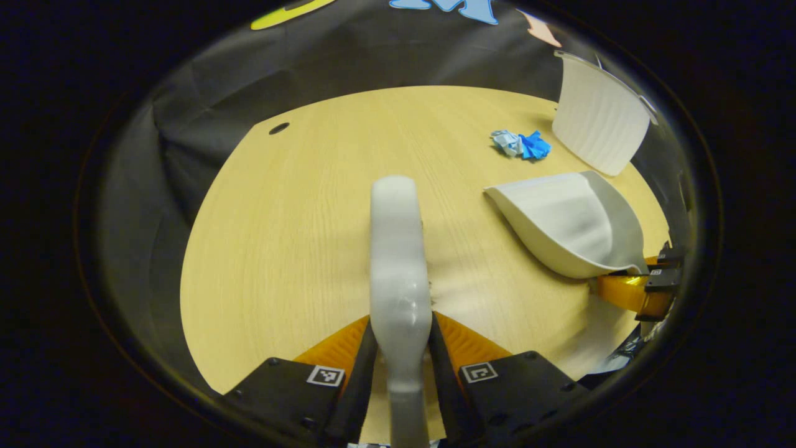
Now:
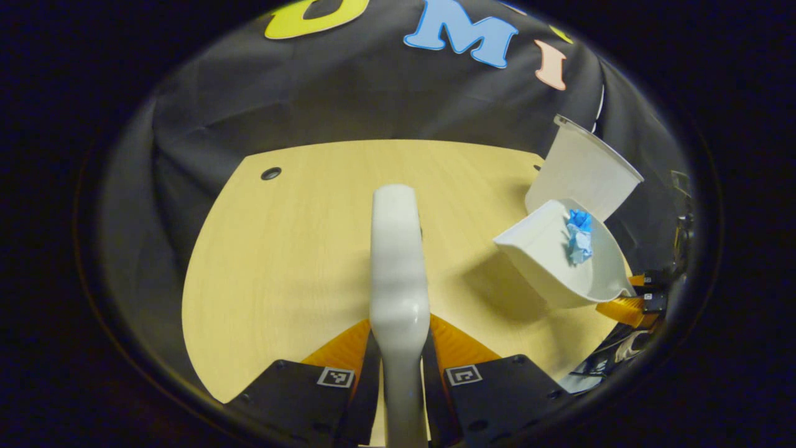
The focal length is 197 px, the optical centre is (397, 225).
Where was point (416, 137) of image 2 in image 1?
[425, 84]
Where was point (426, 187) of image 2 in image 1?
[432, 115]
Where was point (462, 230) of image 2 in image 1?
[470, 145]
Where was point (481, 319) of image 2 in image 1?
[496, 232]
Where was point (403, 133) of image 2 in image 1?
[410, 80]
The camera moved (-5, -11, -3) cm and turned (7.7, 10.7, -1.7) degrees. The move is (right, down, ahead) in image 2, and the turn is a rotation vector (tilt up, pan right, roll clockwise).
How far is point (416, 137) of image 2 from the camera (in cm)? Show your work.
In image 1: (425, 84)
Lens distortion: too large to triangulate
Depth ≈ 52.3 cm
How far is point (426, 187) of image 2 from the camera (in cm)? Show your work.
In image 1: (432, 115)
Lens distortion: too large to triangulate
Depth ≈ 40.0 cm
